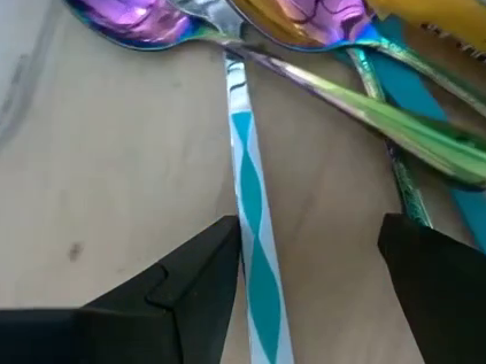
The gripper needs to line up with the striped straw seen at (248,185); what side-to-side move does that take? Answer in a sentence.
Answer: The left/right displacement of the striped straw seen at (248,185) relative to the tool tip is 1.7 cm left.
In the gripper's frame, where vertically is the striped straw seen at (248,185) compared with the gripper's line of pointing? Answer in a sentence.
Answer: In the eye-in-hand camera, the up/down gap between the gripper's aim and the striped straw seen at (248,185) is 1.5 cm up.
